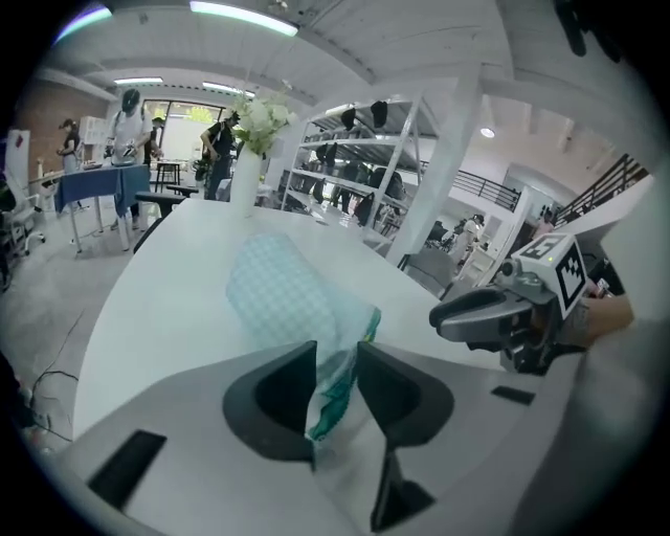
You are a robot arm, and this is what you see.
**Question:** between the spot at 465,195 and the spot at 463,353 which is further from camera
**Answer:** Probably the spot at 465,195.

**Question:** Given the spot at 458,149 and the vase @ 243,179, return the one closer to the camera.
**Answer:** Pretty sure it's the vase @ 243,179.

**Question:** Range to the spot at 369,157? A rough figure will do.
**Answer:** It's 165 cm away.

